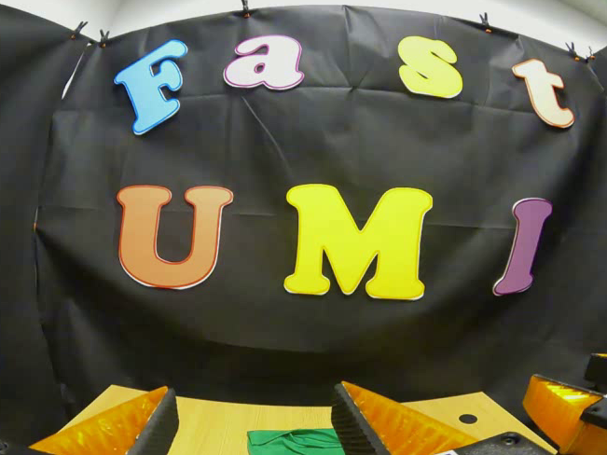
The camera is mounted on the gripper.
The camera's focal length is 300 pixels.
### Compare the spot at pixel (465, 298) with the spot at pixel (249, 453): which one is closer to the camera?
the spot at pixel (249, 453)

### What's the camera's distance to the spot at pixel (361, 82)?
66 cm

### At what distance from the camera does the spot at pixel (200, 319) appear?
62 cm

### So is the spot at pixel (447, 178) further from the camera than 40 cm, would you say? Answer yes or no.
yes

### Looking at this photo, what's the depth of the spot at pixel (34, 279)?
54 cm

